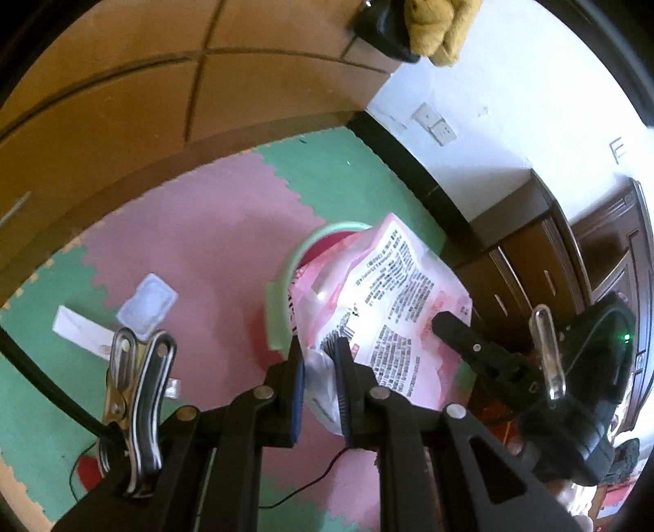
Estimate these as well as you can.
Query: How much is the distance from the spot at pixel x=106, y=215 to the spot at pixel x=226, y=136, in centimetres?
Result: 35.8
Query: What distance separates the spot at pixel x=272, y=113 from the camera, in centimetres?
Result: 54.6
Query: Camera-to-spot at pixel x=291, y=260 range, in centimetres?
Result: 28.5
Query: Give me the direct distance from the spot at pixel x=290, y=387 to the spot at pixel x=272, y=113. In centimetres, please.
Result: 66.6
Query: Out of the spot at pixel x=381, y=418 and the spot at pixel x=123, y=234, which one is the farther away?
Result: spot at pixel x=123, y=234
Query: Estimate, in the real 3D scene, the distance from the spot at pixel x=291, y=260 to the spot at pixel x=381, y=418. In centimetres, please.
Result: 23.2
